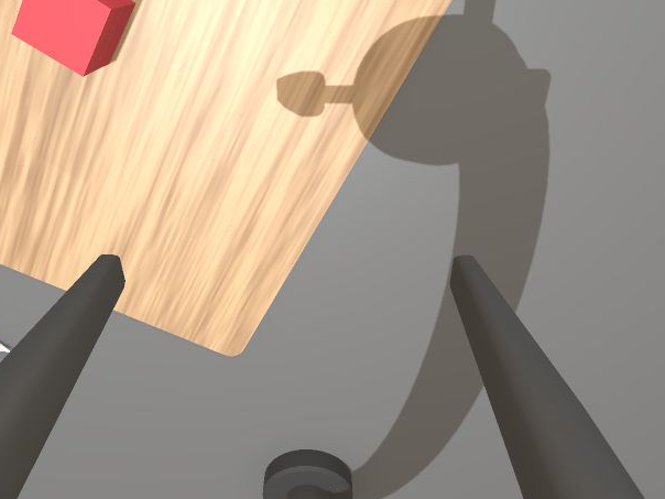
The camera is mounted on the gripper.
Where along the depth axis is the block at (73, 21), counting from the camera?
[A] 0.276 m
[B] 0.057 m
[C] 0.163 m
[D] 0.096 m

A

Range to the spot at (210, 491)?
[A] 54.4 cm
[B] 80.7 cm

A

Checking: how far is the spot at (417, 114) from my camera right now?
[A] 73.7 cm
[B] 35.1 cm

B

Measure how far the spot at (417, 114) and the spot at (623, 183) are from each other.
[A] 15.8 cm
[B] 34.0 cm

A

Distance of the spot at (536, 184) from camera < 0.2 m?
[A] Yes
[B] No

B

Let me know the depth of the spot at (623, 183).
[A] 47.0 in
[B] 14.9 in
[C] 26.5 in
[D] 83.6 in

B

